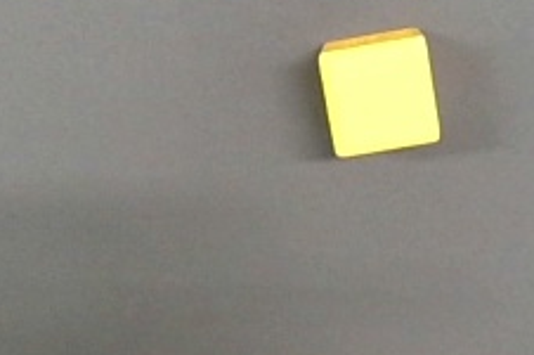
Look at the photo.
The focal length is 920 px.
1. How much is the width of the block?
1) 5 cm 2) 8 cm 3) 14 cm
1)
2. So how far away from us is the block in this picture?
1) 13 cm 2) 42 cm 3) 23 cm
2)
